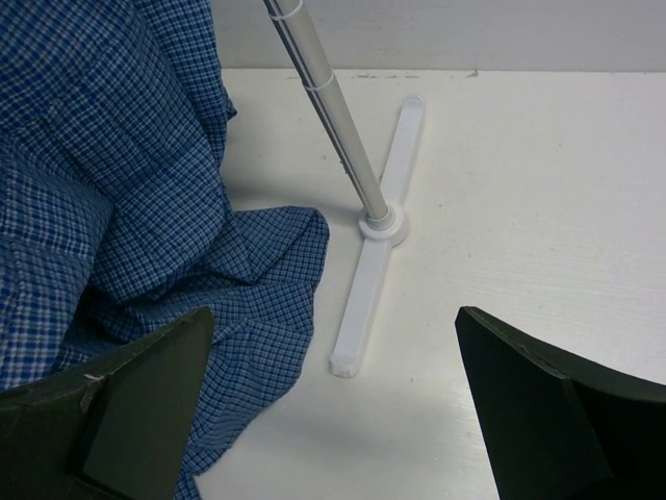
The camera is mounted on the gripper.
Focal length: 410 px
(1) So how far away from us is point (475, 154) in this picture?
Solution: 20.6 inches from the camera.
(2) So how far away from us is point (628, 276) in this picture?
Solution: 16.8 inches from the camera.
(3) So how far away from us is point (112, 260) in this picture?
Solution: 13.8 inches from the camera.
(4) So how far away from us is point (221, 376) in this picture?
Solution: 16.2 inches from the camera.
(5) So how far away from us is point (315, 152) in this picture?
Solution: 22.8 inches from the camera.
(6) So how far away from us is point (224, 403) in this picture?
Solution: 16.2 inches from the camera.
